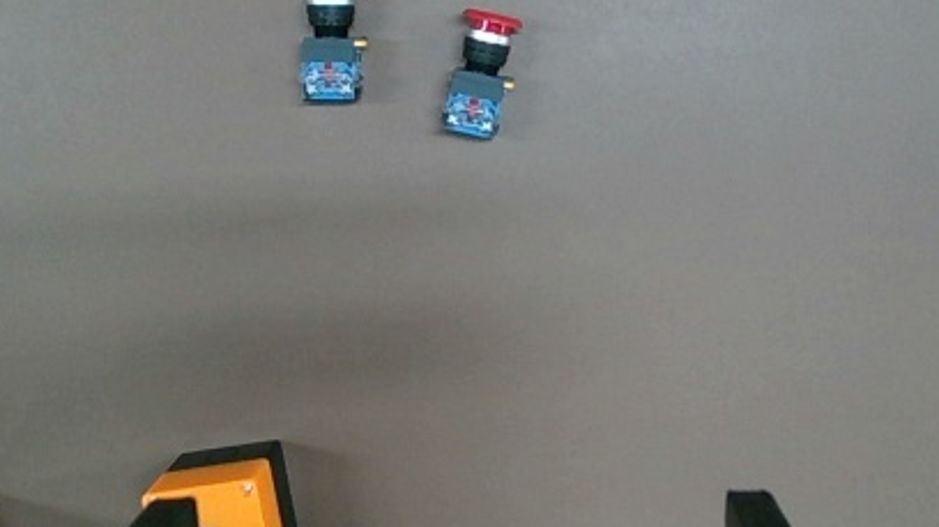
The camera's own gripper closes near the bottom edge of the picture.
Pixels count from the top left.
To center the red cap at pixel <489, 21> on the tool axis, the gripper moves 0.7cm to the left and 11.5cm up.
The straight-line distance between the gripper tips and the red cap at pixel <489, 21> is 41.8cm.
